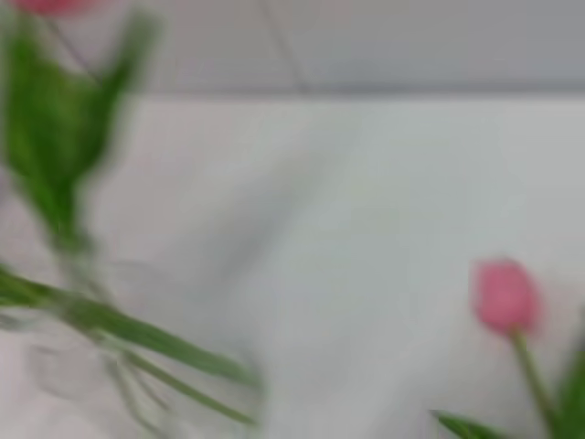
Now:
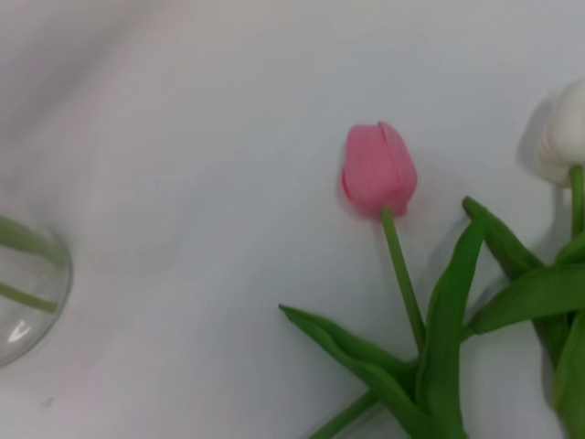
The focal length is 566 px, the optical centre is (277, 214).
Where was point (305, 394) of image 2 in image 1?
out of view
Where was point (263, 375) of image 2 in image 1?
out of view
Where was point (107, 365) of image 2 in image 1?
out of view
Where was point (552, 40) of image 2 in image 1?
out of view
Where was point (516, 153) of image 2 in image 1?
out of view
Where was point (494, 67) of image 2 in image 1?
out of view
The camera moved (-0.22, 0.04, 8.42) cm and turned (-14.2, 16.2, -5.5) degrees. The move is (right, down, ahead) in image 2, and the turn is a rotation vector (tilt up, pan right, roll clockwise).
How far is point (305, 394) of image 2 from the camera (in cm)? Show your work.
Same point in image 1: out of view, so can't triangulate
Depth: about 35.3 cm
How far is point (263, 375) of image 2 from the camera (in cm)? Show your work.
Same point in image 1: out of view, so can't triangulate
Depth: about 36.0 cm
